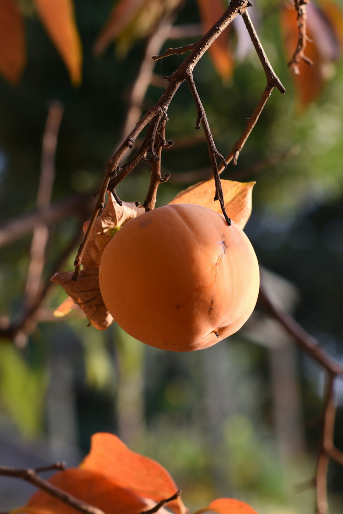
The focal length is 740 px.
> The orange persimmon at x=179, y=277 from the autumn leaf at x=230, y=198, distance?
about 8 cm
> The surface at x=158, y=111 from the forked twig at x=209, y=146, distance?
about 3 cm
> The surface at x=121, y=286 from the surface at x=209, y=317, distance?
about 4 cm
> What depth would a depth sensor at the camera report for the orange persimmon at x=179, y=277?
about 33 cm
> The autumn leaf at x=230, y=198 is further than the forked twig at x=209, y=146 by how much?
about 5 cm
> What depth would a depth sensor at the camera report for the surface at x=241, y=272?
about 34 cm
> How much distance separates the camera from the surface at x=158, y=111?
about 32 cm
